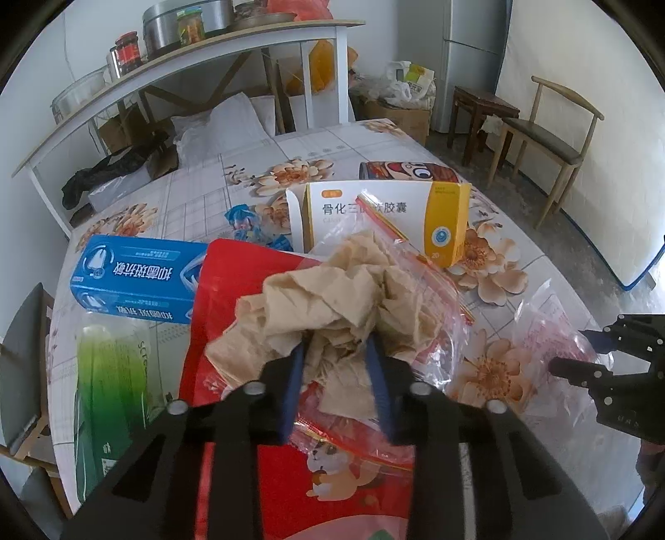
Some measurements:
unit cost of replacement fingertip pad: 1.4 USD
Question: Does the spot at [175, 319] appear closer to the camera than the blue wrapper seen at [245, 220] in this picture? Yes or no?
Answer: yes

Question: The blue toothpaste box seen at [133, 278] is how far from the camera? Give it in metres.
Answer: Roughly 0.118 metres.

Question: I want to know how far the yellow-and-white medicine box seen at [416, 201] is from the spot at [251, 148]. Give it in metres.
Answer: That's roughly 0.347 metres.

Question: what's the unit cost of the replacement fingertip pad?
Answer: 1.4 USD

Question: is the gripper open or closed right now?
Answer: Open, at least partly

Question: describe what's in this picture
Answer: A dark two-fingered gripper is over crumpled beige paper on a flower-patterned table with boxes, plastic bags and red packaging, with chairs and a fridge-like cabinet behind.

Question: Which is nearer to us in this shot, the yellow-and-white medicine box seen at [416, 201] or the flowered table seen at [208, 195]?
Answer: Looks like the yellow-and-white medicine box.

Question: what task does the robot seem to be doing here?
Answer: It looks like it's picking up or placing crumpled beige paper on a cluttered table.

